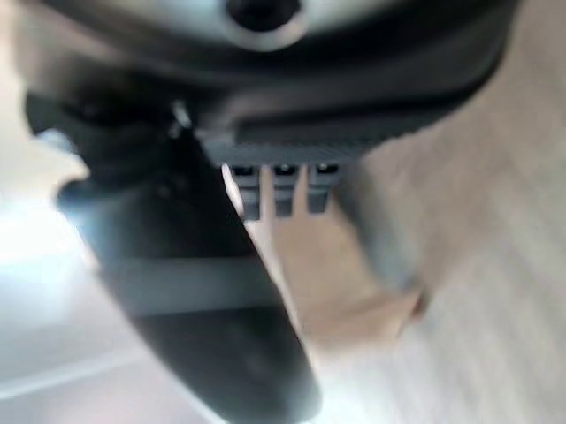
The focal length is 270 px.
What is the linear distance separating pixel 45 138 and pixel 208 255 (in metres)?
0.039

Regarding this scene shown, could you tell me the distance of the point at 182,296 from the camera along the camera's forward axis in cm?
5.5

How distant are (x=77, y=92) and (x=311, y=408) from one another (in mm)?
87

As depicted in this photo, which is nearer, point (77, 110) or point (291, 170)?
point (77, 110)

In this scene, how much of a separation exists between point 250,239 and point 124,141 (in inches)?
1.30

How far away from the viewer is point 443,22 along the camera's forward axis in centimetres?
4.5

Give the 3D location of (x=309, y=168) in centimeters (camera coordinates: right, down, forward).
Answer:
(1.6, -3.0, 15.2)

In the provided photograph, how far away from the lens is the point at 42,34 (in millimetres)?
41

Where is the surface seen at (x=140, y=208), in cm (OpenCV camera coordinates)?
(-2.7, -0.3, 5.1)

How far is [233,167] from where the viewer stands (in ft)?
0.465

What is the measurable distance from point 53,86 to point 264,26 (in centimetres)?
4.0

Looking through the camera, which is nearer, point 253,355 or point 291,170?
point 253,355

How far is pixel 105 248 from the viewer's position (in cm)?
5.2

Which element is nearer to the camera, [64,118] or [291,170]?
[64,118]

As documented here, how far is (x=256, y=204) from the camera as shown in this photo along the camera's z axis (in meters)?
0.172

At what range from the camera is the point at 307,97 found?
5.2 centimetres

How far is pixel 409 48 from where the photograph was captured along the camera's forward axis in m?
0.047

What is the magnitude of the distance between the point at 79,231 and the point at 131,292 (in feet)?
0.050

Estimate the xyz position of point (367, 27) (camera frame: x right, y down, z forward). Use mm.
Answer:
(14, -32, 44)

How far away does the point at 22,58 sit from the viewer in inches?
1.77

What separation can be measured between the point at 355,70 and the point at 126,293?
6.2 centimetres
